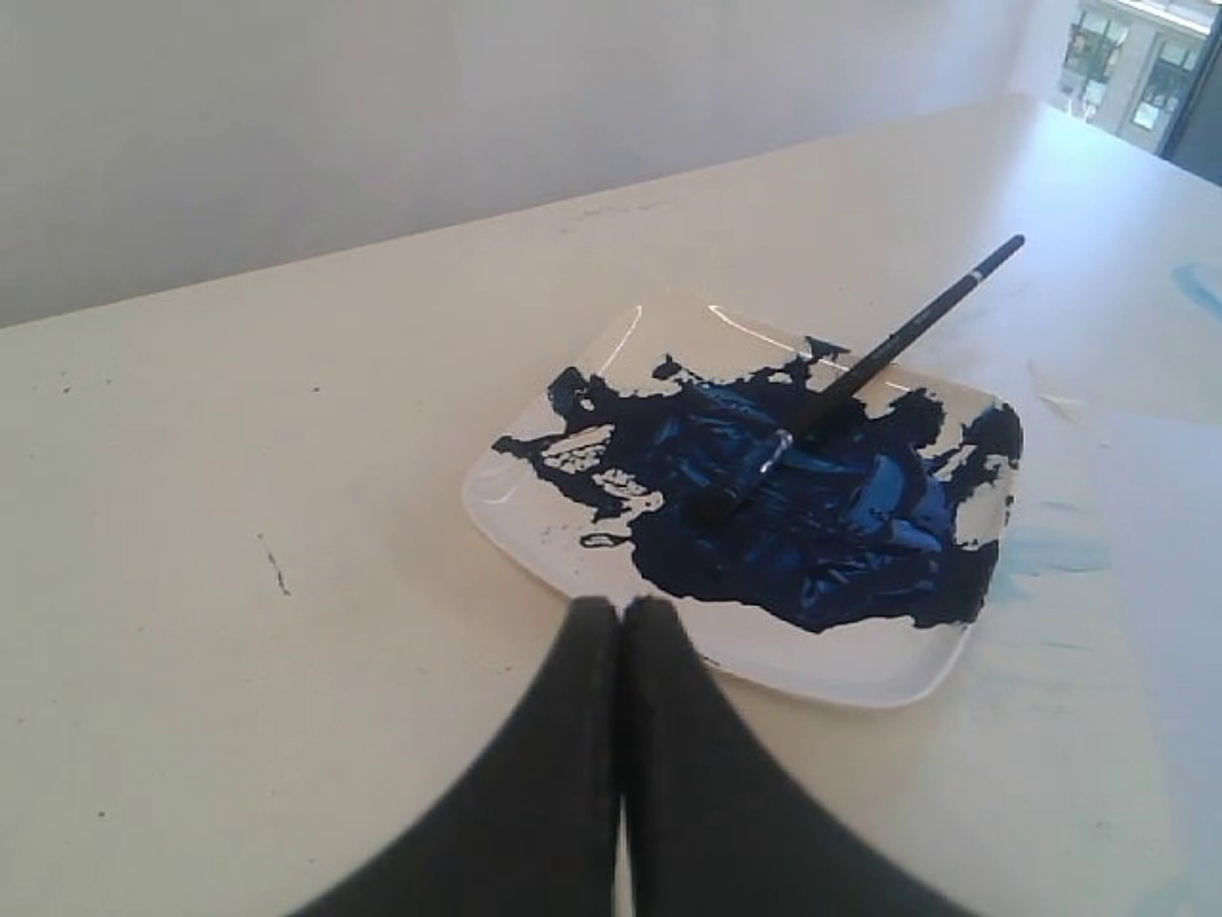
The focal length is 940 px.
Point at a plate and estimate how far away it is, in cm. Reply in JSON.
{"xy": [842, 671], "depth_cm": 38.8}
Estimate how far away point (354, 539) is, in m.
0.440
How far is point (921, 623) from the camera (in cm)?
40.8
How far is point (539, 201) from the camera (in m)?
0.736
